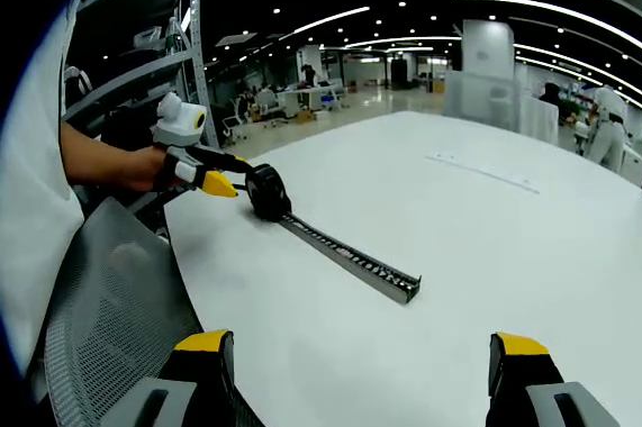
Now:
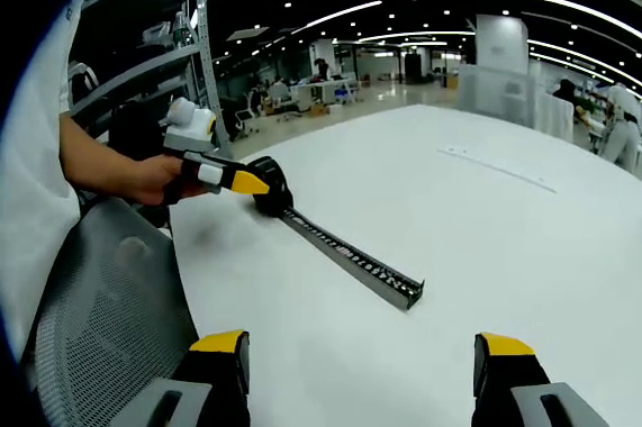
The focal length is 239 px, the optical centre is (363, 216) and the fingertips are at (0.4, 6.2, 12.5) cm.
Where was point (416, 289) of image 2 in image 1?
[414, 284]
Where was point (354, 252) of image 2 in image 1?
[354, 253]
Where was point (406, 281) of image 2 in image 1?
[404, 277]
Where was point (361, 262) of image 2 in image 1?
[361, 262]
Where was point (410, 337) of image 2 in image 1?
[409, 332]
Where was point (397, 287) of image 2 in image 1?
[396, 283]
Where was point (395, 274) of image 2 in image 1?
[393, 272]
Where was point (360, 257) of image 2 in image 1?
[360, 258]
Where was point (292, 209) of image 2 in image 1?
[291, 214]
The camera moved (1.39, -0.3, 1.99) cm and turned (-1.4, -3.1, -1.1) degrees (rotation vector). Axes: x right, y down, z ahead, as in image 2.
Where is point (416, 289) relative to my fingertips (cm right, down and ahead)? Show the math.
Same point in image 1: (414, 284)
Lens distortion: small
With the camera's turn undone = (414, 284) rotated by (1.4, 3.1, 1.1) degrees = (426, 280)
Disparity in x = 426 - 416 = 10 px
Pixels from centre = 426 - 363 = 63 px
Depth = (focal length × move right - pixels from centre × move ahead) / disparity = (239 × 1.39 - 63 × 1.99) / 10 = (332.21 - 125.37) / 10 = 206.84 / 10 = 20.7 cm
Right of the camera ≈ 4.9 cm
Down from the camera ≈ 6.7 cm
Offset = (right, down, depth) - fingertips = (4.9, 6.7, 20.7) - (0.4, 6.2, 12.5) = (4.5, 0.5, 8.2) cm
Between the fingers? no
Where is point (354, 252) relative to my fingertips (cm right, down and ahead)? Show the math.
Same point in image 1: (354, 253)
Lens distortion: small
With the camera's turn undone = (354, 253) rotated by (1.4, 3.1, 1.1) degrees = (366, 247)
Disparity in x = 366 - 354 = 12 px
Pixels from centre = 366 - 363 = 3 px
Depth = (focal length × move right - pixels from centre × move ahead) / disparity = (239 × 1.39 - 3 × 1.99) / 12 = (332.21 - 5.97) / 12 = 326.24 / 12 = 27.2 cm
Right of the camera = (x - centre x) × depth / focal length = (354 - 363) × 27.2 / 239 = -1.0 cm
Down from the camera = (y - centre y) × depth / focal length = (252 - 216) × 27.2 / 239 = 4.1 cm
Offset = (right, down, depth) - fingertips = (-1.0, 4.1, 27.2) - (0.4, 6.2, 12.5) = (-1.4, -2.1, 14.7) cm
Between the fingers? no
